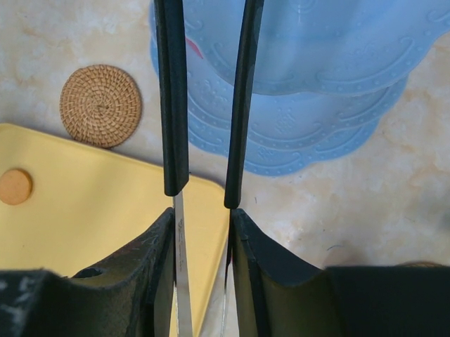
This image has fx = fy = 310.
- How big is the gap between the gripper tips and the orange cookie at (14, 184) (centimeters)? No need to be exact.
- Roughly 31 cm.
- How far ahead of your fingertips is the yellow tray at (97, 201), counting only the way the gripper faces (centimeters)? No need to be exact.
- Roughly 12 cm.
- How far sideways must you move the gripper to be aligned with the yellow tray (centimeters)? No need to be exact.
- 13 cm to the left.
